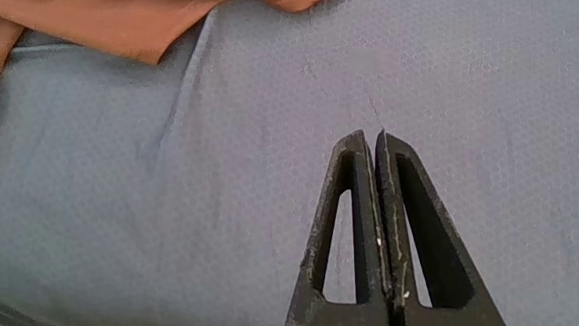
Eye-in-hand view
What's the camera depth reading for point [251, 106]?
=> 401mm
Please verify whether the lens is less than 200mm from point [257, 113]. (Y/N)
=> N
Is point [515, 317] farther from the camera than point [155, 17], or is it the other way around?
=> point [155, 17]
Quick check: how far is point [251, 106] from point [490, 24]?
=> 216mm
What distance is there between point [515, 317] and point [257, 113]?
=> 237mm
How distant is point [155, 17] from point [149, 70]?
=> 44mm
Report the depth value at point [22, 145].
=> 410mm
